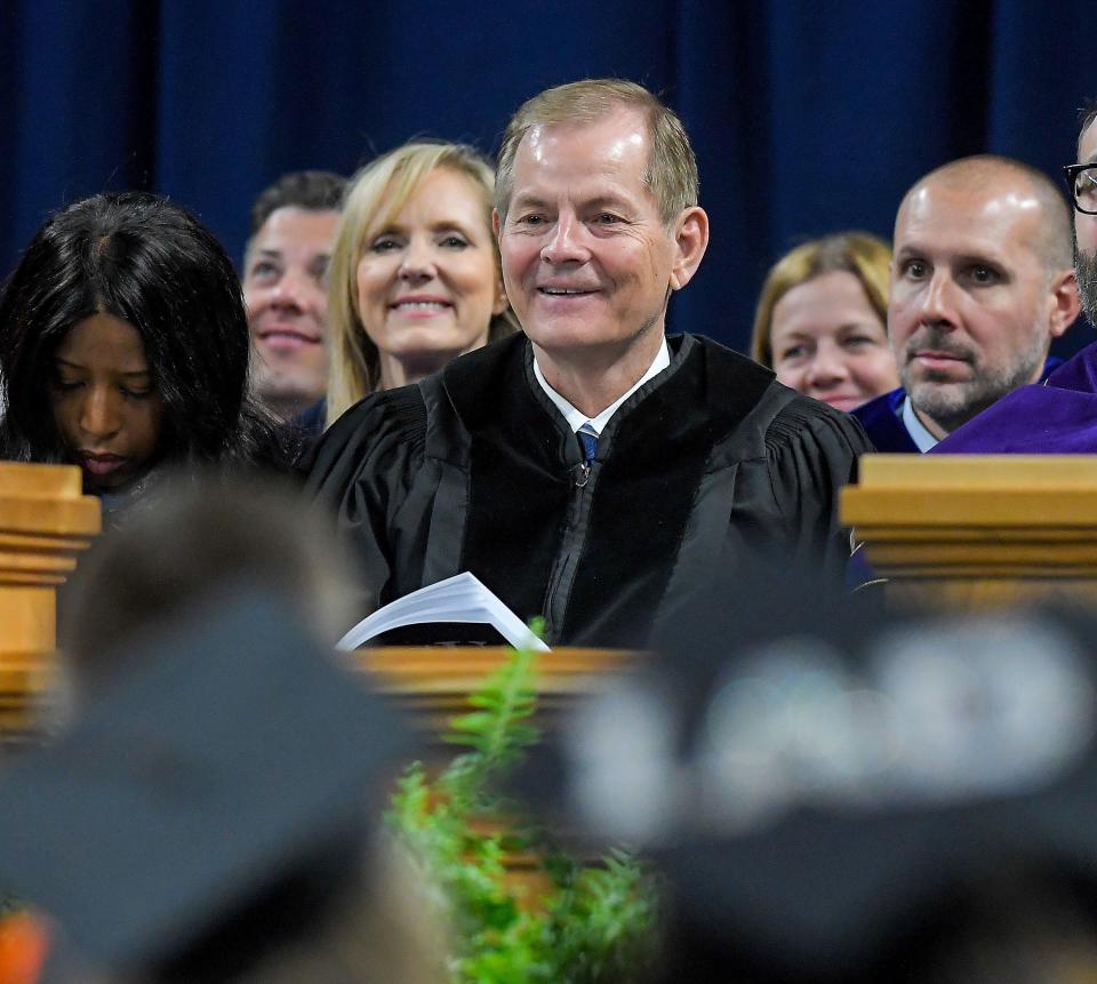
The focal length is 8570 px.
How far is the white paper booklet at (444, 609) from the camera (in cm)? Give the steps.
Endpoints: (339, 646), (549, 647)
Physical size ≈ 16.5 cm
Apparent size = sqrt((549 - 339)^2 + (647 - 646)^2) = 210 px
Depth = focal length * physical size / apparent size = 8570 * 16.5 / 210 = 673.4 cm
